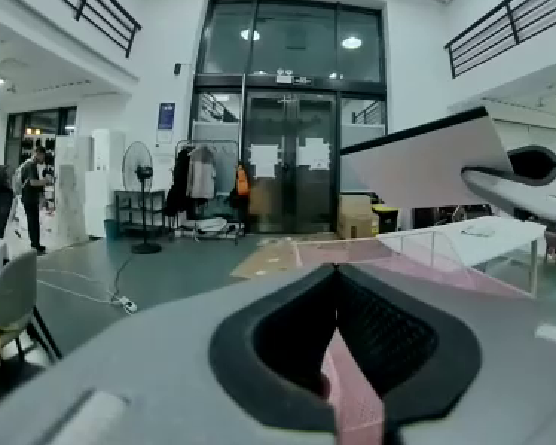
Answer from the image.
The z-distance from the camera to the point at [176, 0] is 2.7 m.
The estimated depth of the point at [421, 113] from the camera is 3.0 m.
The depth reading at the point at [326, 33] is 3.0 m.
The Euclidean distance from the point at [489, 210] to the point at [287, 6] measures 5.0 m.
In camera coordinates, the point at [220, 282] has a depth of 2.4 m.
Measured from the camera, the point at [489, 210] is 2.3 m away.
